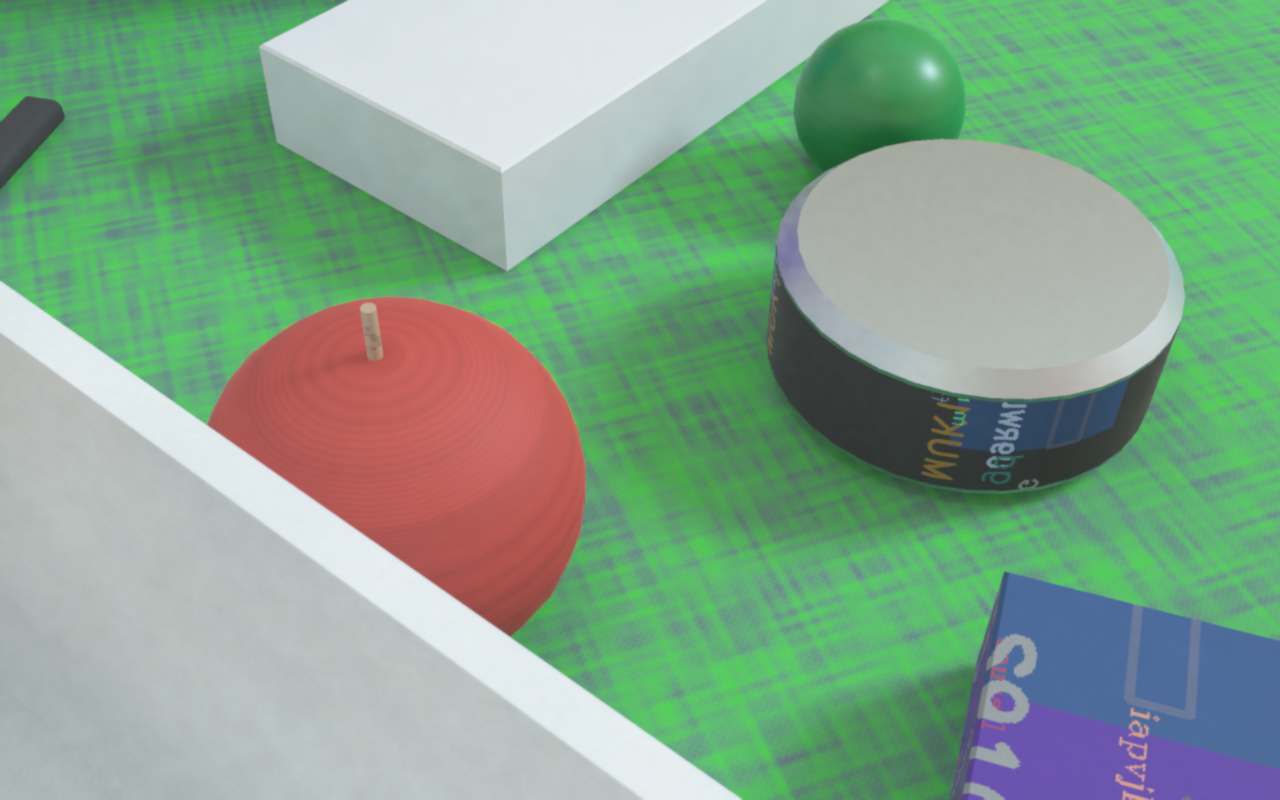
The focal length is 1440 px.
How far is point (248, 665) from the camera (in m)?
0.160
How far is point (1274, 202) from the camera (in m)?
0.374
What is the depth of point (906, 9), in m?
0.442
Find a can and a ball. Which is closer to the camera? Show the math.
Can: at (970, 315), depth ≈ 28.6 cm
Ball: at (876, 91), depth ≈ 34.3 cm
Compare the depths: 28.6 < 34.3
Answer: can
